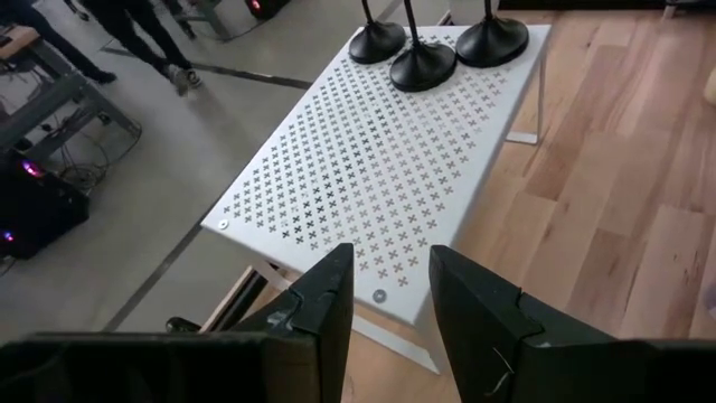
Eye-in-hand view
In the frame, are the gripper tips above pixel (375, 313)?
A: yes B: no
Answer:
A
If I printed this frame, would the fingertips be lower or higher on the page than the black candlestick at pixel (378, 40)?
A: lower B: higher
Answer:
A
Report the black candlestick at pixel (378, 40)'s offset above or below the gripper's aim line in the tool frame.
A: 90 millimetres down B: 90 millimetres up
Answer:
B
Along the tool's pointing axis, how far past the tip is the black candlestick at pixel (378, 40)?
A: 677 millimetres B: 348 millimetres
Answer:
B
